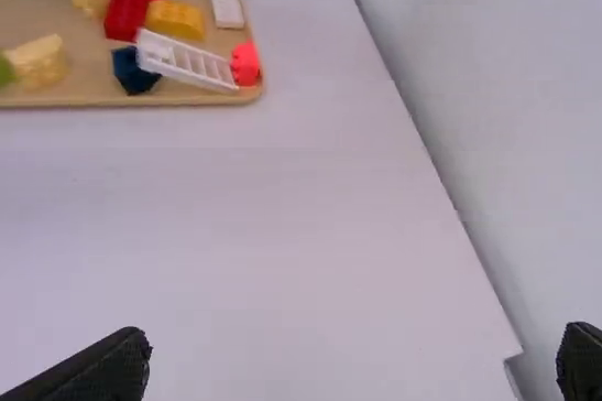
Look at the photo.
[request] you're the gripper. is the dark blue block at (135, 80) less than 20 cm from your fingertips? Yes or no?
[reply] no
